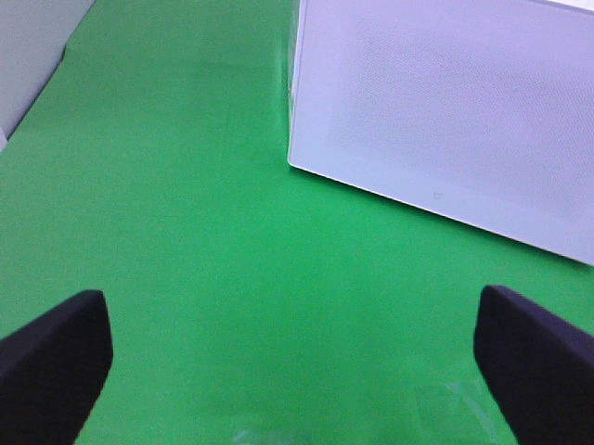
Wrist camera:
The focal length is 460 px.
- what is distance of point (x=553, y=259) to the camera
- 49.0 centimeters
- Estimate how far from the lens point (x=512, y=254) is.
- 49.0 centimeters
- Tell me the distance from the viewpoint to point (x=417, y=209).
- 52.4 centimeters
